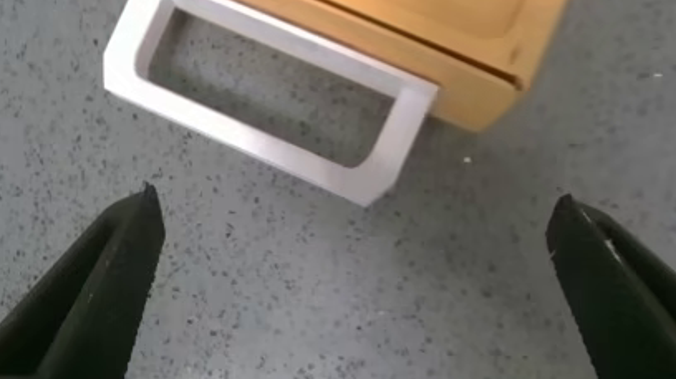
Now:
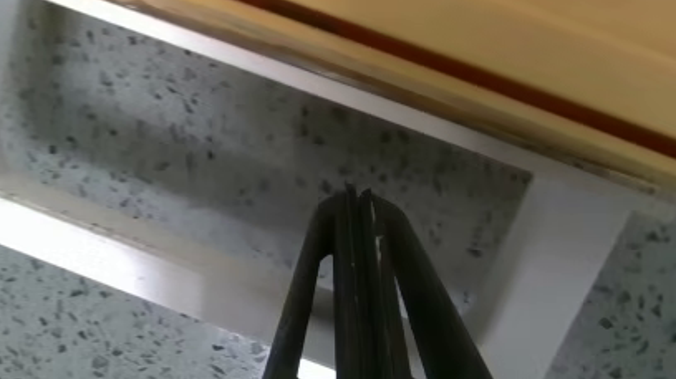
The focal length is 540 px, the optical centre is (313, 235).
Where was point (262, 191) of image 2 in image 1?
[269, 124]
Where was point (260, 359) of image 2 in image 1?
[256, 220]
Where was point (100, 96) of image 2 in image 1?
[191, 71]
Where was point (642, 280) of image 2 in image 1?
[463, 183]
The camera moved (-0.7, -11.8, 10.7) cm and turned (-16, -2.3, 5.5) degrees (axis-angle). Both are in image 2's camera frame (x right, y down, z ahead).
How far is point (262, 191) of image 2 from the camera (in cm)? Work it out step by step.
Same point in image 1: (269, 124)
Lens distortion: small
With the camera's turn undone = (269, 124) rotated by (16, 2.3, -5.5) degrees = (268, -42)
Shift in y = -42 - 191 = -233 px
Pixels from centre = -42 - 235 = -277 px
Depth = (focal length · move down - pixels from centre · move ahead) / shift = (540 · (-11.8) - (-277) · 10.7) / (-233) = (-6372 - (-2963.9)) / (-233) = -3408.1 / (-233) = 14.6 cm
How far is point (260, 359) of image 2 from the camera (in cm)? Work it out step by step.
Same point in image 1: (256, 220)
Lens distortion: small
With the camera's turn undone = (256, 220) rotated by (16, 2.3, -5.5) degrees = (267, 69)
Shift in y = 69 - 359 = -290 px
Pixels from centre = 69 - 235 = -166 px
Depth = (focal length · move down - pixels from centre · move ahead) / shift = (540 · (-11.8) - (-166) · 10.7) / (-290) = (-6372 - (-1776.2)) / (-290) = -4595.8 / (-290) = 15.8 cm
